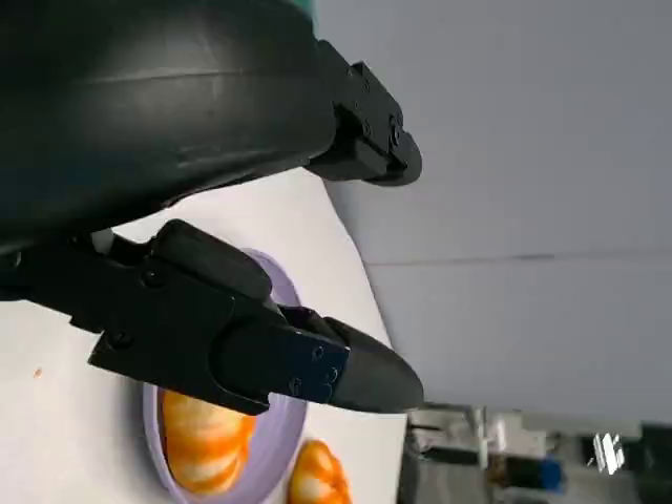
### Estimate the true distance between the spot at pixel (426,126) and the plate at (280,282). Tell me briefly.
Looks like 241 mm.

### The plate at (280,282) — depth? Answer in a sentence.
The plate at (280,282) sits about 368 mm away.

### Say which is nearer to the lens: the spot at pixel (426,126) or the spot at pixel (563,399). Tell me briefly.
the spot at pixel (426,126)

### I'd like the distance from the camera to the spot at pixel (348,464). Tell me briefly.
About 491 mm.

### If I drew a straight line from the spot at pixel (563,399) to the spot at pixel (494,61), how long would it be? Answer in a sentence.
I get 542 mm.

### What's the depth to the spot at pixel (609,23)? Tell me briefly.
355 mm from the camera.

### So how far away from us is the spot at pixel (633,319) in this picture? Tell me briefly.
Roughly 533 mm from the viewpoint.

